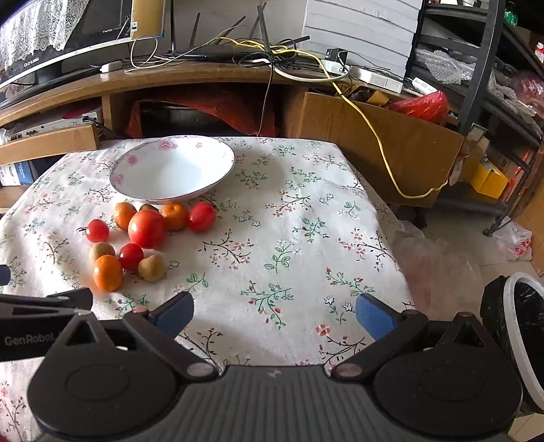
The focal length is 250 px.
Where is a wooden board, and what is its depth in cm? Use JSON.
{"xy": [420, 149], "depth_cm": 50.3}
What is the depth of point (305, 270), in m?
0.255
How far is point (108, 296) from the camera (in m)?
0.198
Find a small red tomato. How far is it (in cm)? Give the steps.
Pixel: (203, 215)
Edges: (193, 232), (209, 203)
Size in the image = √((209 - 193)² + (232 - 203)²) = 33 px
Physical size ≈ 3.6 cm
Depth = focal length × physical size / size in the image = 250 × 3.6 / 33 = 27.3 cm
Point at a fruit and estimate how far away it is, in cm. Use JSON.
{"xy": [108, 270], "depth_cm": 19.6}
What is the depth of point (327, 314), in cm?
21.2
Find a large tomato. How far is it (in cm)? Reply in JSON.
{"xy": [146, 226], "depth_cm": 23.1}
